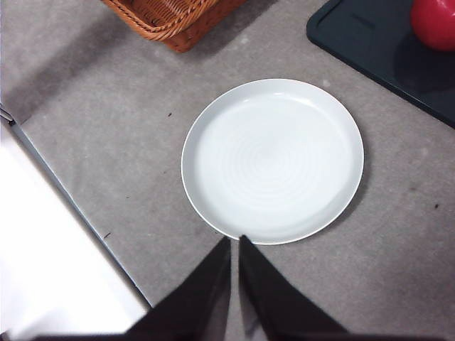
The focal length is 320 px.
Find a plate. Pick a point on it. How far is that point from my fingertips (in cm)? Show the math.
Where the fingertips would meet: at (235, 246), depth ≈ 12.3 cm
Plate: at (272, 154), depth ≈ 34.3 cm
Ahead = object depth - fingertip depth = 34.3 - 12.3 = 22.0 cm
Right of the fingertips ≈ 4.1 cm
Down from the fingertips ≈ -4.6 cm
Straight-line distance = √(ahead² + right² + down²) = √(22.0² + 4.1² + (-4.6)²) = 22.8 cm
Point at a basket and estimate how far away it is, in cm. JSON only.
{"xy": [178, 23], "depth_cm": 36.8}
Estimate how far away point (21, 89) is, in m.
0.47
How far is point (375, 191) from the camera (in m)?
0.31
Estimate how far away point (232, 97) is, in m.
0.37
